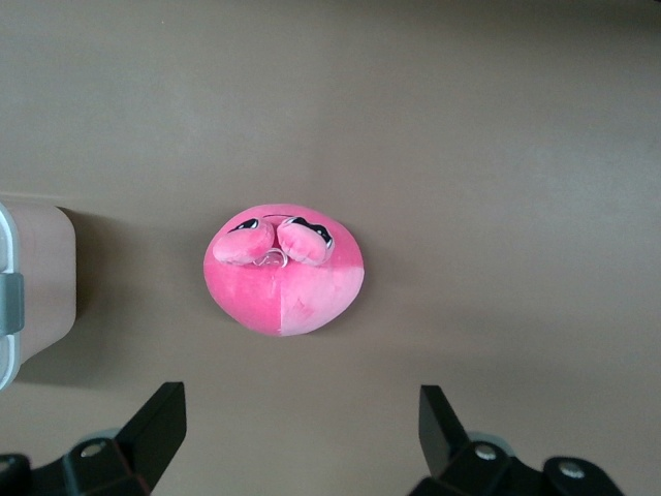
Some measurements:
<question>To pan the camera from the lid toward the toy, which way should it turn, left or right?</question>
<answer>right</answer>
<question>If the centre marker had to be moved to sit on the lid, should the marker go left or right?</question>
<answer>left</answer>
